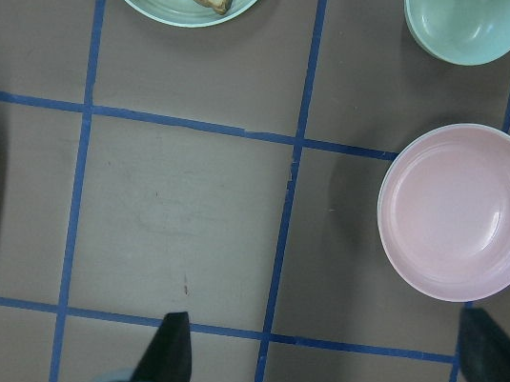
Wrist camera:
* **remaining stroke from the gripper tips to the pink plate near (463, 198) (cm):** 37
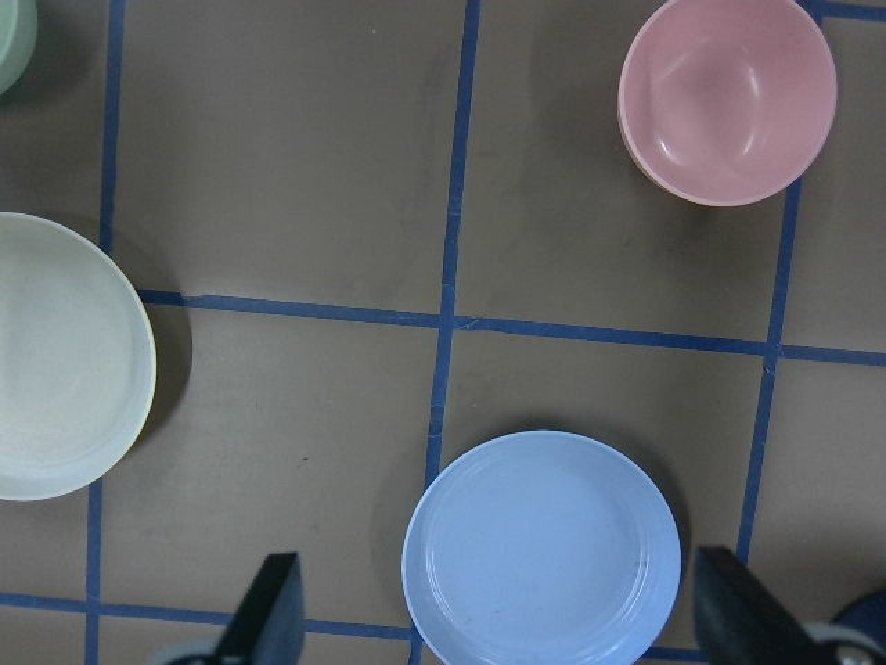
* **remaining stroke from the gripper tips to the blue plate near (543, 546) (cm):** 31
